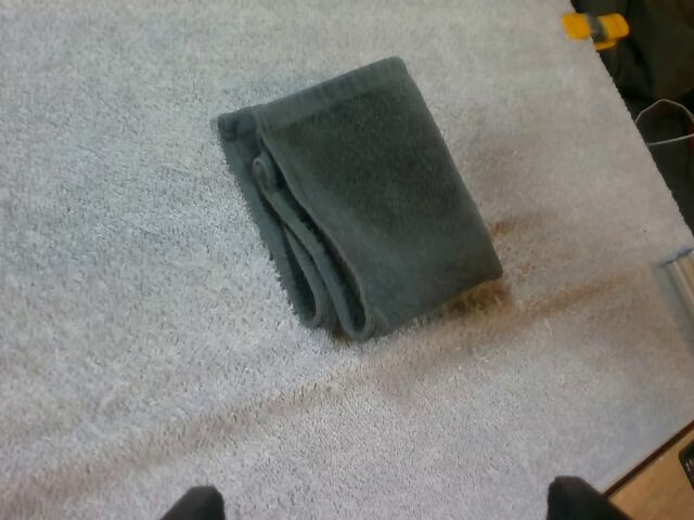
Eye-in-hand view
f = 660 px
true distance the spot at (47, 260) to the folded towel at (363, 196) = 151mm
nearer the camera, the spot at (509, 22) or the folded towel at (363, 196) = The folded towel at (363, 196)
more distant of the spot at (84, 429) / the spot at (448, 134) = The spot at (448, 134)
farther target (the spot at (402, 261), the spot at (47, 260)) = The spot at (402, 261)
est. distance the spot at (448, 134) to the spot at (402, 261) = 110mm
